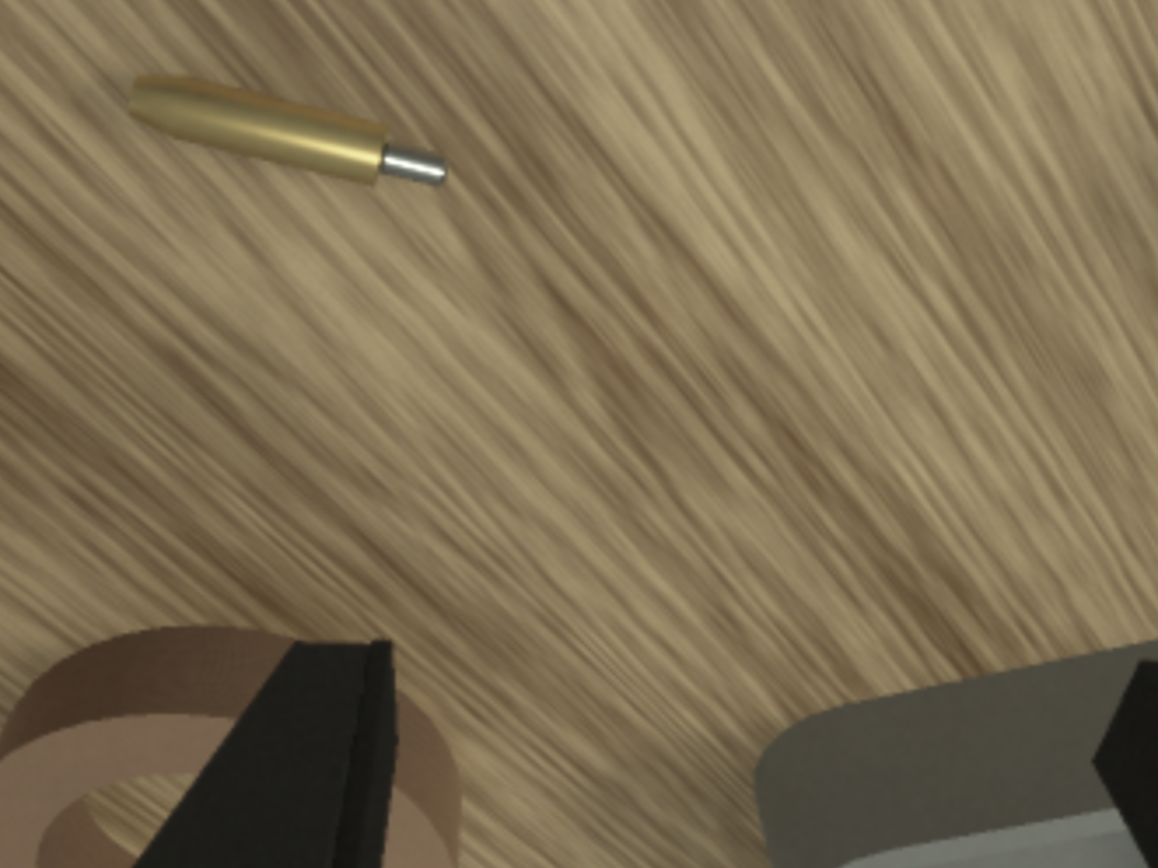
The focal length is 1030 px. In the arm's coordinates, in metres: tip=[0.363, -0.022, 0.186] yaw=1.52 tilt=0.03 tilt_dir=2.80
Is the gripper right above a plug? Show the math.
Plug: pixel (278, 131)
Going straight down, the gripper lands at: (642, 260)
Offset right in the picture ≈ -0.060 m
Offset up in the picture ≈ 0.026 m
Picture right, in the arm's axes = (cos(yaw), sin(yaw)) = (cos(1.52), sin(1.52)) = (0.051, 0.999)
Picture up, in the arm's axes = (-sin(yaw), cos(yaw)) = (-0.999, 0.051)
Move = offset right * picture right + offset up * picture up = -0.060 * (0.051, 0.999) + 0.026 * (-0.999, 0.051) = (-0.029, -0.059) m
Target = tip + move = (0.363, -0.022) + (-0.029, -0.059) = (0.334, -0.081) m
Length of the move = sqrt((-0.029)^2 + (-0.059)^2) = 0.066 m
Lined up (within 0.02 m)? 0.066 >= 0.02, so no
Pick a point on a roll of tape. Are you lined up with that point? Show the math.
Roll of tape: pixel (173, 726)
Going straight down, the gripper lands at: (642, 260)
Offset right in the picture ≈ -0.089 m
Offset up in the picture ≈ -0.093 m
Picture right, in the arm's axes = (cos(yaw), sin(yaw)) = (cos(1.52), sin(1.52)) = (0.051, 0.999)
Picture up, in the arm's axes = (-sin(yaw), cos(yaw)) = (-0.999, 0.051)
Move = offset right * picture right + offset up * picture up = -0.089 * (0.051, 0.999) + (-0.093) * (-0.999, 0.051) = (0.088, -0.094) m
Target = tip + move = (0.363, -0.022) + (0.088, -0.094) = (0.451, -0.116) m
Length of the move = sqrt(0.088^2 + (-0.094)^2) = 0.129 m
Lined up (within 0.02 m)? 0.129 >= 0.02, so no
